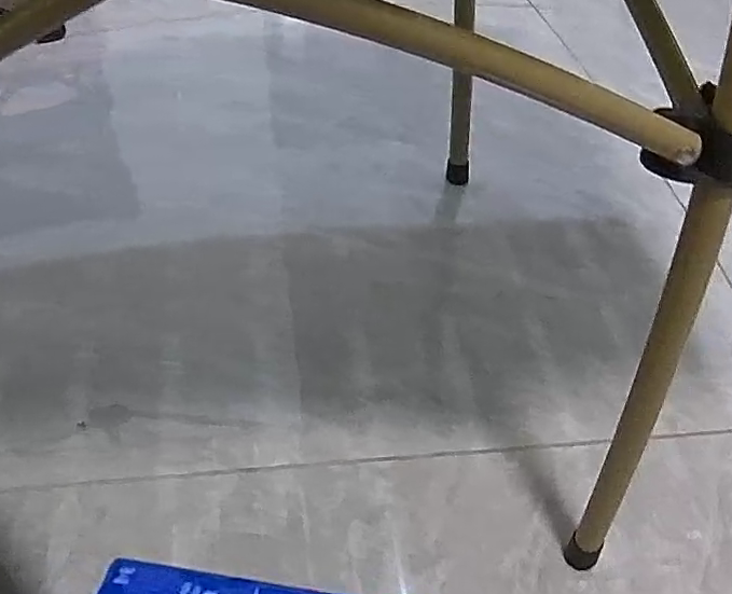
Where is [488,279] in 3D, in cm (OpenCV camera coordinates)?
(10.7, -1.7, 69.8)

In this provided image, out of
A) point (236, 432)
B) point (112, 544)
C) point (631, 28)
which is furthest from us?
point (631, 28)

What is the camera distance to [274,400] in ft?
1.94

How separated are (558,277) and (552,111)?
30.4 cm

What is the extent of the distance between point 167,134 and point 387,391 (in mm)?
443

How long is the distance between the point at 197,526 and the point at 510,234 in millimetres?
403

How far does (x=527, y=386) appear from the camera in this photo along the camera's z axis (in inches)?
24.01

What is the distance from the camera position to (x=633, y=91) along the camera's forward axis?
986 mm

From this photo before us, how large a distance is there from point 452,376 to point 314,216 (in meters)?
0.23

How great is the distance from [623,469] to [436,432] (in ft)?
0.58

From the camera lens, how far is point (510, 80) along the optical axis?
25.9 cm

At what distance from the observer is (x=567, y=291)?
0.69 meters

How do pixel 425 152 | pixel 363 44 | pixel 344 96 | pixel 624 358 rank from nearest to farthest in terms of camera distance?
pixel 624 358, pixel 425 152, pixel 344 96, pixel 363 44

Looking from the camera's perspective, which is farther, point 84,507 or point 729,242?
point 729,242

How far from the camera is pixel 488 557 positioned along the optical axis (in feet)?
1.64

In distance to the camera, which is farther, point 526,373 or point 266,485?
point 526,373

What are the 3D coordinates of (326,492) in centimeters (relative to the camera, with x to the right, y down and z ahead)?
(-2.7, 13.2, 53.4)

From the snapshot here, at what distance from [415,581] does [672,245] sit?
445 mm

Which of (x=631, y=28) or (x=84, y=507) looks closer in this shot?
(x=84, y=507)

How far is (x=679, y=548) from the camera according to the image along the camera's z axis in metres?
0.51

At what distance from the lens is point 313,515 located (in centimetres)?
51.9

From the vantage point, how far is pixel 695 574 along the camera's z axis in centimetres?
49.4

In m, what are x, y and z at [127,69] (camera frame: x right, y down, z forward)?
(-0.303, -0.312, 1.006)
